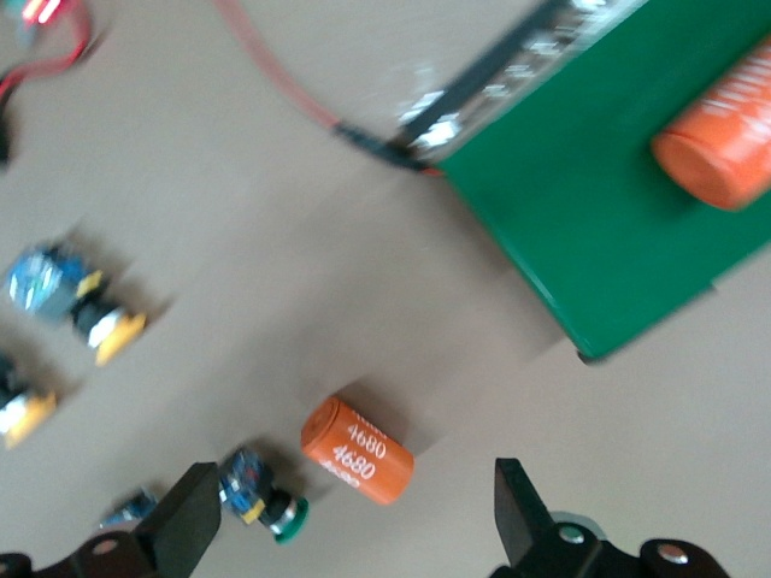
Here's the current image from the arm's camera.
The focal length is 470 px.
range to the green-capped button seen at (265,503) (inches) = 14.2
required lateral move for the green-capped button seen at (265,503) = left
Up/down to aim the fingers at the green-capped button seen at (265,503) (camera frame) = down
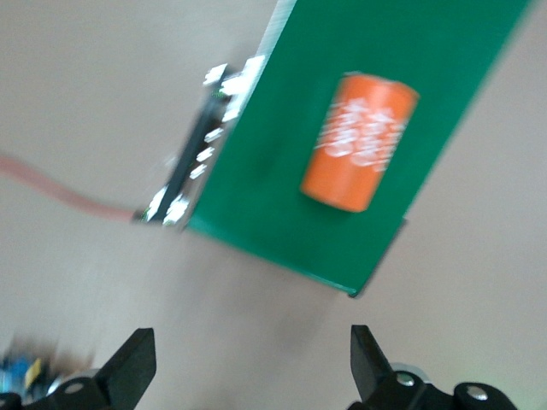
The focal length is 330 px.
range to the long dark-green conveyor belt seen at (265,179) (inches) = 9.4
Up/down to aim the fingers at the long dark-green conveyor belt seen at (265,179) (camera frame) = up
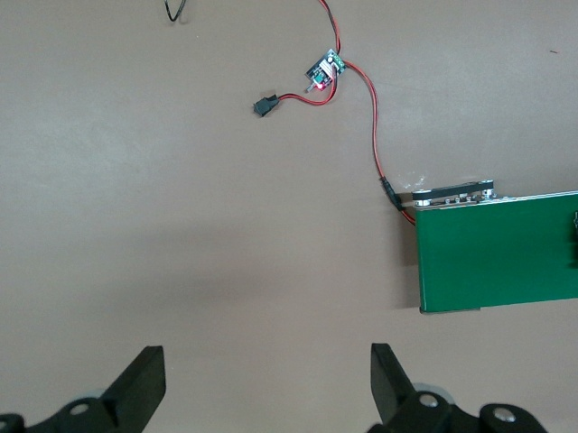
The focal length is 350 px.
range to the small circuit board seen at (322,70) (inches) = 19.9
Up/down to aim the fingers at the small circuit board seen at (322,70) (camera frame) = up
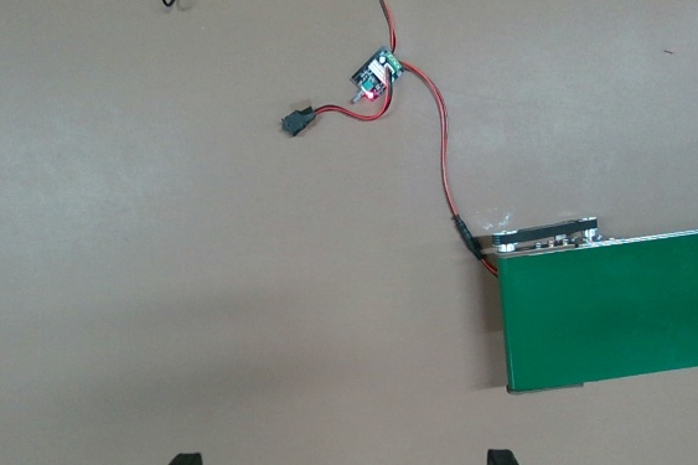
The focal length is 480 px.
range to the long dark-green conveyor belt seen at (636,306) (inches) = 20.1
